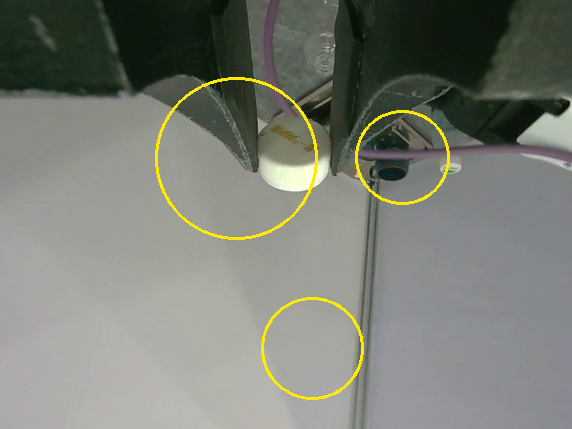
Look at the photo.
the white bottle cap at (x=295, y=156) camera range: 5.1 inches.
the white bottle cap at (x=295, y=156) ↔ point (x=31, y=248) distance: 24.2 inches.
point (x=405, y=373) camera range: 33.4 inches.
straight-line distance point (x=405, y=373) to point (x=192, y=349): 19.7 inches.
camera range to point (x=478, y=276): 31.3 inches.
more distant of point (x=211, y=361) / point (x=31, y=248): Point (x=211, y=361).
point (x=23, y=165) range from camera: 23.4 inches.
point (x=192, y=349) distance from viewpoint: 27.6 inches.
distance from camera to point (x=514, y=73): 1.3 inches.
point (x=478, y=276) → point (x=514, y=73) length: 34.5 inches.
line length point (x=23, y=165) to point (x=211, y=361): 19.1 inches.
